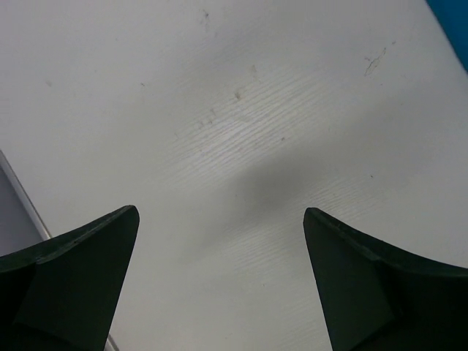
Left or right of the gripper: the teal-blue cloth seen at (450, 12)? Right
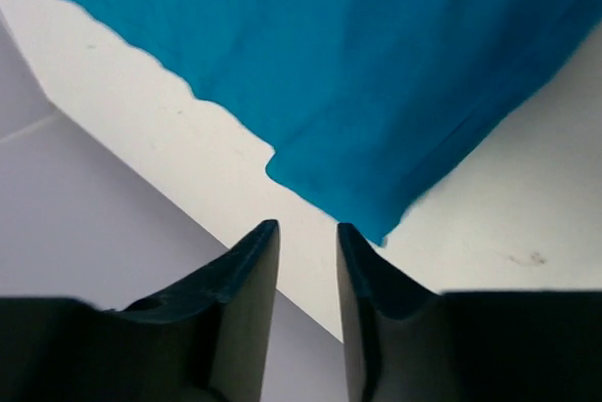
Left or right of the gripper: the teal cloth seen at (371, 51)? Right
